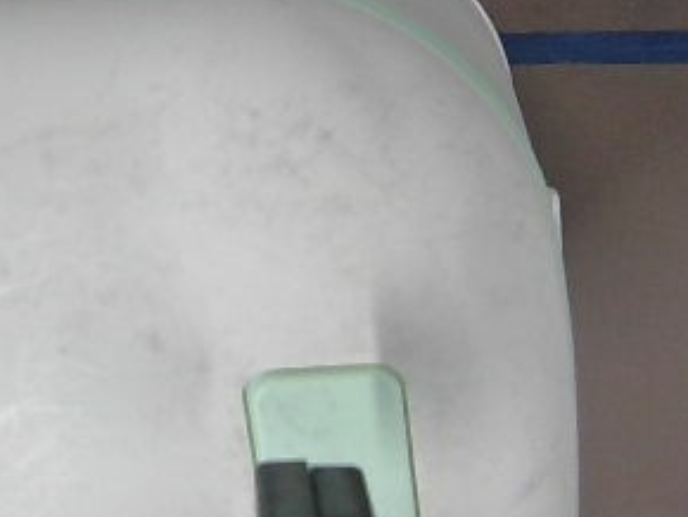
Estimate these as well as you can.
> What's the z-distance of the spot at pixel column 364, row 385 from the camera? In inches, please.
7.0 inches.
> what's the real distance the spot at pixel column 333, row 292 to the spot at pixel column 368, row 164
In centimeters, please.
2.1 centimeters.
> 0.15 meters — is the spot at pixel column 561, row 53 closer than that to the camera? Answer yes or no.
No.
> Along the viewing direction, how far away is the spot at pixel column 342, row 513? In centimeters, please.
14.5 centimeters.
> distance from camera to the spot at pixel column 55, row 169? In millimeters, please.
170 millimeters.
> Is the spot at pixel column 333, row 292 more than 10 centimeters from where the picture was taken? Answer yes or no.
Yes.
